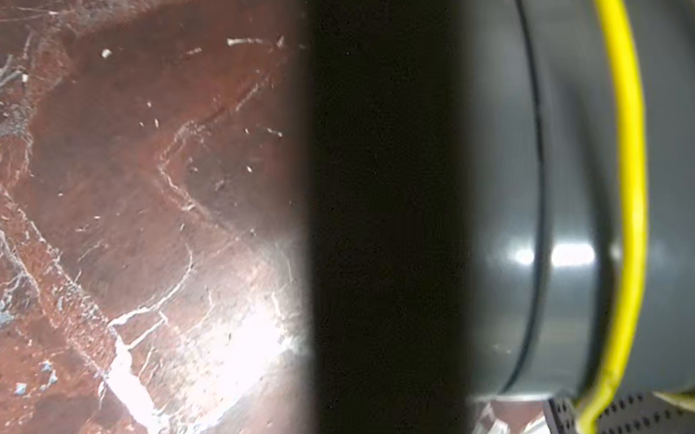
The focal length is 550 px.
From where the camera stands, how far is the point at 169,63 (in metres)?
0.221

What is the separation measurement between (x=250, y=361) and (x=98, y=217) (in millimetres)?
88

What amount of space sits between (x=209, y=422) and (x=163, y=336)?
0.141ft

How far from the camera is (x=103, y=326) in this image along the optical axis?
9.38 inches

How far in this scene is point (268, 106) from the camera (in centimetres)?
23.3

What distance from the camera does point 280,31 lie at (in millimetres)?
228

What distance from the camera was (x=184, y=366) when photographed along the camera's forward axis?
0.249m

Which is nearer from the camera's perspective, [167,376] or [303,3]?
[303,3]

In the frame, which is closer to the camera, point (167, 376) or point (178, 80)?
point (178, 80)

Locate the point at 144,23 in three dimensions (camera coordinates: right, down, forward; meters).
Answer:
(-0.082, -0.074, 0.216)

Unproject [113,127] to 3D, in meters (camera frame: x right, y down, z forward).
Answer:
(-0.095, -0.035, 0.222)

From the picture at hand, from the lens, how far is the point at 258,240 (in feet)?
0.803

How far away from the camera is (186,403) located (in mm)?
253

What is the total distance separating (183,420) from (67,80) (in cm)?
14.4

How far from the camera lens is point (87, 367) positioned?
241 mm

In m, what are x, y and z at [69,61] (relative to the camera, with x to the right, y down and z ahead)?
(-0.109, -0.058, 0.214)

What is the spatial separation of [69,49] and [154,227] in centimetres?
7.4

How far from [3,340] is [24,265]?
0.030 meters

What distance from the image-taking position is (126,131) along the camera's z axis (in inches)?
8.81

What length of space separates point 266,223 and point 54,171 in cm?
8.7
